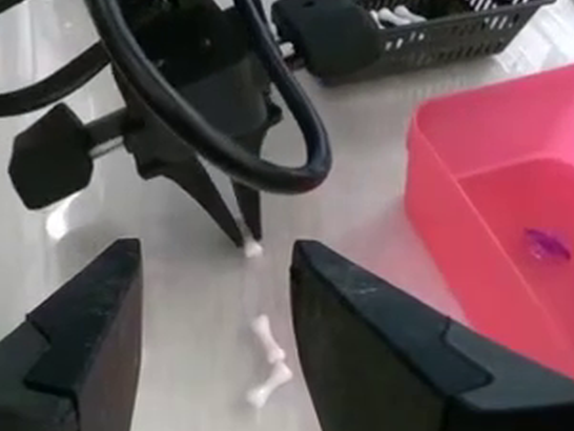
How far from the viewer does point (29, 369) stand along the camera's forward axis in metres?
0.06

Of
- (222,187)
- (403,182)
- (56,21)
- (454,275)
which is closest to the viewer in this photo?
(454,275)

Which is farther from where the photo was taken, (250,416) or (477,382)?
(250,416)

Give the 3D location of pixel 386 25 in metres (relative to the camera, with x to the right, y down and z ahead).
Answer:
(0.070, -0.138, 0.459)

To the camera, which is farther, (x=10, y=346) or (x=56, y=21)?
(x=56, y=21)

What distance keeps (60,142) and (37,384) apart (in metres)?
0.24

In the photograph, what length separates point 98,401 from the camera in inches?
2.56

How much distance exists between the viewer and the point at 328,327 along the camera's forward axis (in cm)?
9.1

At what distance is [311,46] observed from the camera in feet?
0.95

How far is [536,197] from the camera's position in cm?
37.5

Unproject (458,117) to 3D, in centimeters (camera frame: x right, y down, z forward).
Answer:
(8.7, -5.2, 34.1)

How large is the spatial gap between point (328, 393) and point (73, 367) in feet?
0.14

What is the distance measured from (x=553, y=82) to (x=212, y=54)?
0.20 m

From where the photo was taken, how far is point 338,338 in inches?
3.49

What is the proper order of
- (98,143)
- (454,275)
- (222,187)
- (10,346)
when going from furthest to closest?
1. (222,187)
2. (454,275)
3. (98,143)
4. (10,346)

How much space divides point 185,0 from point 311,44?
6.8 cm

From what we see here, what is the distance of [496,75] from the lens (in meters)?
0.44

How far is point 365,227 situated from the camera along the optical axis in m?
0.36

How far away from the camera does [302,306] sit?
4.10 inches

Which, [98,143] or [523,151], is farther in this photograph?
[523,151]

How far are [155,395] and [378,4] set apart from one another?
1.079 feet

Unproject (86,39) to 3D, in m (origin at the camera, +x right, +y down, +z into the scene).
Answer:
(-0.150, -0.133, 0.439)

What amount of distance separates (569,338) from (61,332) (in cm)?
30.7
